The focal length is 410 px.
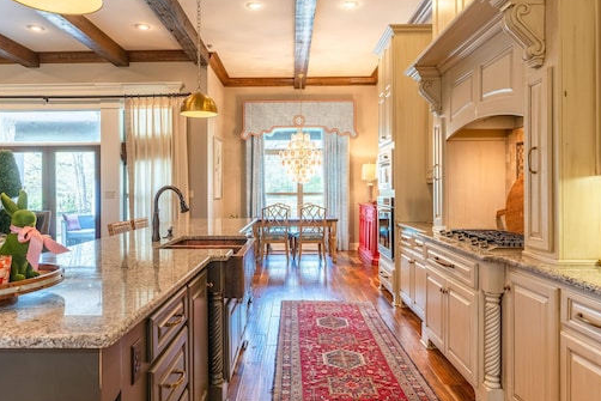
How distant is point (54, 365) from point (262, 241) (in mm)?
5448

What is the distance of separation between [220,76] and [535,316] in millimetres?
6218

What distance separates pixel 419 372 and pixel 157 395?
1.93 meters

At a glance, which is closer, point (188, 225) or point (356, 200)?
point (188, 225)

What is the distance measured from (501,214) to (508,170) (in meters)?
0.33

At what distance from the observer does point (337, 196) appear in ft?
25.1

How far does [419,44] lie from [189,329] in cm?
371

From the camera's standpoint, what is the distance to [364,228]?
7079mm

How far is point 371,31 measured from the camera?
5182mm

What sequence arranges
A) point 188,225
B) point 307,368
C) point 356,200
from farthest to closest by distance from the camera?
point 356,200 > point 188,225 > point 307,368

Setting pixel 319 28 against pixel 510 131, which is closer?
pixel 510 131

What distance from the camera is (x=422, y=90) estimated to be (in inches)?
128

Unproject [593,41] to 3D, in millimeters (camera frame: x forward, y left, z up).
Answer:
(1806, -1259, 688)

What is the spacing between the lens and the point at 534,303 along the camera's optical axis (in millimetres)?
1872

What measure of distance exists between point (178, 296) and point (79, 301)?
1.40ft

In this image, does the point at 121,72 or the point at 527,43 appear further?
the point at 121,72

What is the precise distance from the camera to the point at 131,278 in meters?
1.49

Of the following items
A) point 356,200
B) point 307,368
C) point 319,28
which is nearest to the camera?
point 307,368

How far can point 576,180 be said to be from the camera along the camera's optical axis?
183cm

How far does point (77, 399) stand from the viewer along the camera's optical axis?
3.02 feet

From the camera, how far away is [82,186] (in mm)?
5888

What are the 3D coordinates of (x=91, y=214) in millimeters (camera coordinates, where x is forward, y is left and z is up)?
(5898, 3081, -210)

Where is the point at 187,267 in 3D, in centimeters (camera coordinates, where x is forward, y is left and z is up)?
(172, 48, -28)
